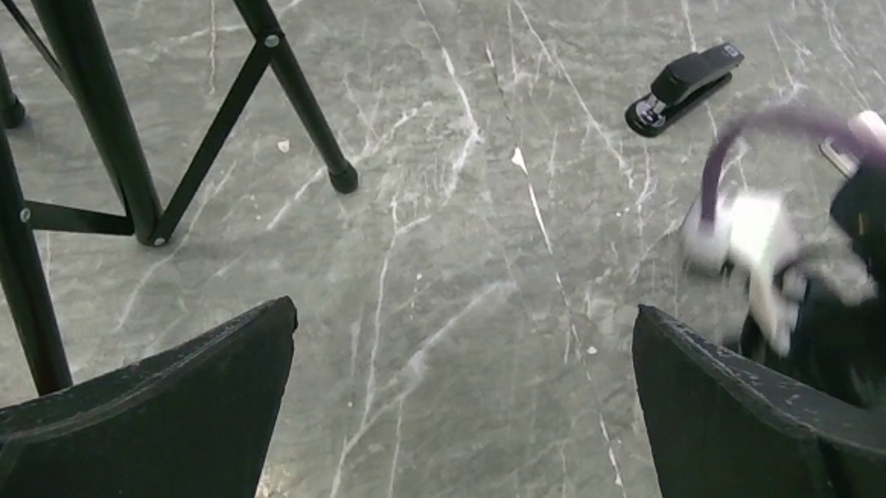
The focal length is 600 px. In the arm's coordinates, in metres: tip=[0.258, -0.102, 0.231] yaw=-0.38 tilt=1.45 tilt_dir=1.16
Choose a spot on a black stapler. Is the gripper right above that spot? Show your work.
Black stapler: pixel (694, 76)
Going straight down, the gripper lands at: (361, 478)
Error right in the image ≈ 0.230 m
Error up in the image ≈ 0.322 m
Image right, in the arm's axes = (cos(yaw), sin(yaw)) = (cos(-0.38), sin(-0.38)) = (0.929, -0.371)
Image up, in the arm's axes = (-sin(yaw), cos(yaw)) = (0.371, 0.929)
Move = error right · image right + error up · image up = 0.230 · (0.929, -0.371) + 0.322 · (0.371, 0.929) = (0.333, 0.214) m
New position = tip + move = (0.258, -0.102) + (0.333, 0.214) = (0.591, 0.112) m
Distance to move = √(0.333² + 0.214²) = 0.396 m
Lined up (within 0.02 m)? 0.396 ≥ 0.02, so no
